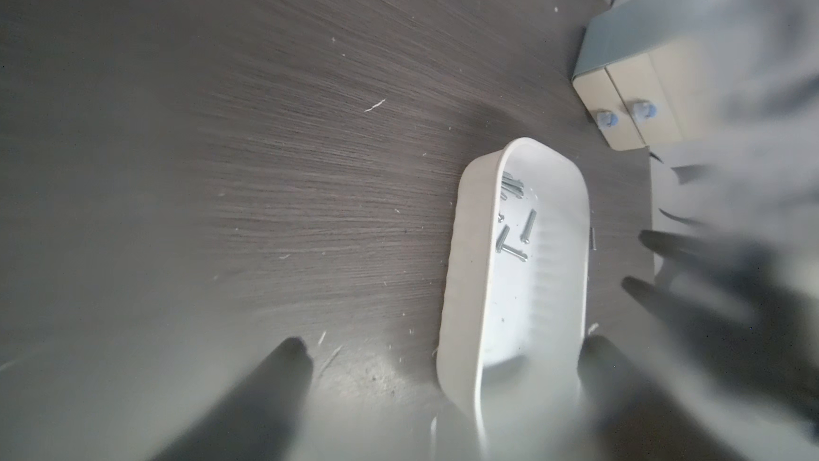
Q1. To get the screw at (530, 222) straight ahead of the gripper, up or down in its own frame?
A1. In the end effector's frame, pointing straight at the screw at (530, 222) requires the gripper to move down.

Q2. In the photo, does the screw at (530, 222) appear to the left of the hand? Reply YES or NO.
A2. NO.

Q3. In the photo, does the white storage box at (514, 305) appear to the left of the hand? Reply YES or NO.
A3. NO.

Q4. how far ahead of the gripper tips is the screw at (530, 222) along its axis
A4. 25.7 centimeters or so.

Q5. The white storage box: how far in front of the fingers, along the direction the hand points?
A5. 19.9 centimeters ahead.

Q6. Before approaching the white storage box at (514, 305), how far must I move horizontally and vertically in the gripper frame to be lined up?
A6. The gripper should go 9.0 centimeters right and 18.8 centimeters down.

